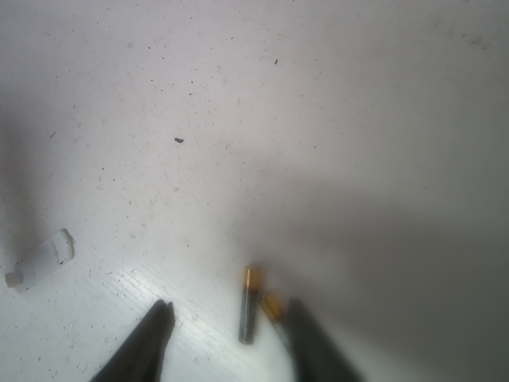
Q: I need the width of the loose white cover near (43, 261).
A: 2.5 cm
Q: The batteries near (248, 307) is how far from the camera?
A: 13.5 cm
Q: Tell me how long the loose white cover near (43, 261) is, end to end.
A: 6.4 cm
